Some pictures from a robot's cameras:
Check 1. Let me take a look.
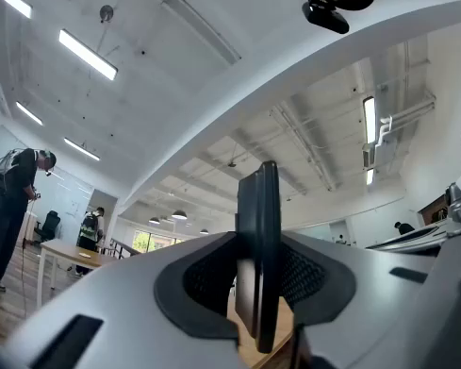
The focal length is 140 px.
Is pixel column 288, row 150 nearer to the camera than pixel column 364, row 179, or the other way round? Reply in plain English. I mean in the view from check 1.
The nearer to the camera, of pixel column 364, row 179 and pixel column 288, row 150, is pixel column 288, row 150.
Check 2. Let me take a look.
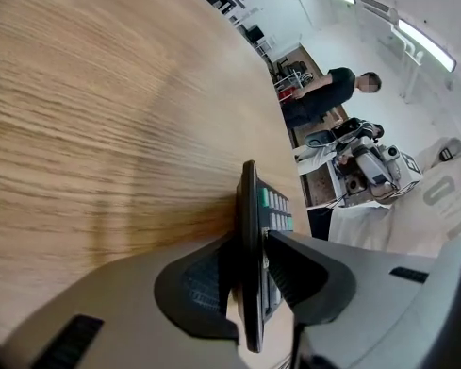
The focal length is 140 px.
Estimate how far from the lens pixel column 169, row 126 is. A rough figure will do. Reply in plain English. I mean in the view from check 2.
Seen from the camera, pixel column 169, row 126 lies at a depth of 0.1 meters.
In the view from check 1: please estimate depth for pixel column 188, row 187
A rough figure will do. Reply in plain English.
The depth of pixel column 188, row 187 is 6.0 meters.
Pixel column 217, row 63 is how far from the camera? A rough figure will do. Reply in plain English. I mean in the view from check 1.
Pixel column 217, row 63 sits 1.9 meters from the camera.
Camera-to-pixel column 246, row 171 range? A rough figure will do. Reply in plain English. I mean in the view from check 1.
The z-distance from the camera to pixel column 246, row 171 is 4.9 meters.
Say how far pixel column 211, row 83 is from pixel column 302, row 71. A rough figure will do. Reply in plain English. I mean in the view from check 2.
Measured in 3D, the distance from pixel column 211, row 83 to pixel column 302, row 71 is 4.5 meters.
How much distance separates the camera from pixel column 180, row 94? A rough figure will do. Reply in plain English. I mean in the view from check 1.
The camera's distance to pixel column 180, row 94 comes out to 2.4 meters.
